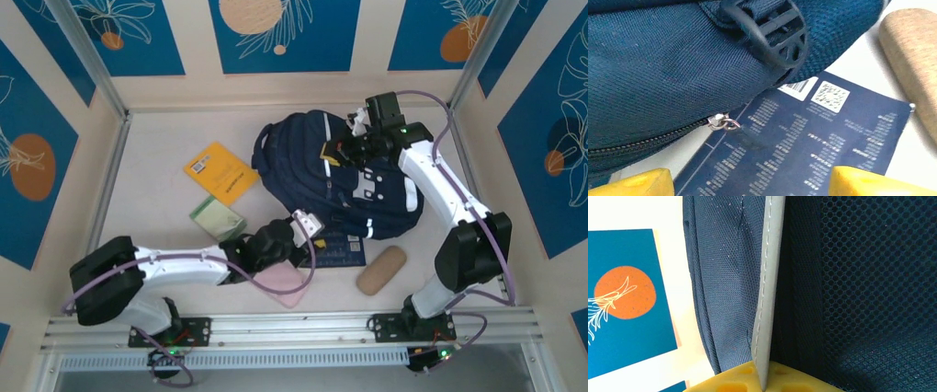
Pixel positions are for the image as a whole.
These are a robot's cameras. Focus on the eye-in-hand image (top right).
Compared with the fingertips, the thin navy book at x=799, y=157 sits off to the side by 3.9 cm right.
For the fingertips to be even with the thin navy book at x=799, y=157, the arm must advance 8.9 cm.
